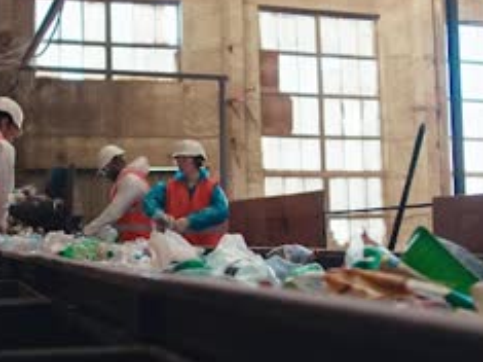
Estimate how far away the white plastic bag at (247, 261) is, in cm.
207.6
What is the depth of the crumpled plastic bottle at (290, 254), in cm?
300.1
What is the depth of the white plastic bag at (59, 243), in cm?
406.4
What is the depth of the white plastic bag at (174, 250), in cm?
238.7
